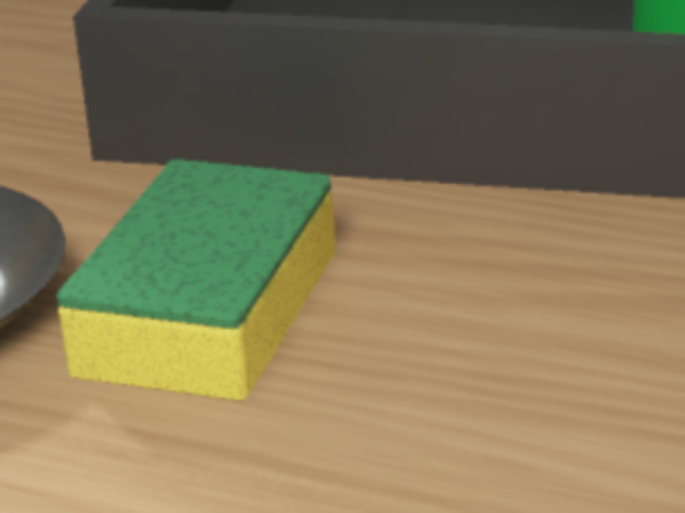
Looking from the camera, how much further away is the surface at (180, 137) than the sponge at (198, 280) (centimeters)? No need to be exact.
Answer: 16
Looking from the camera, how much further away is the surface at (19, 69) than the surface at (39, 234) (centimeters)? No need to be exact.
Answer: 20
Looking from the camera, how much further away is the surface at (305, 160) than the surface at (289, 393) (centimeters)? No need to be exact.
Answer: 15
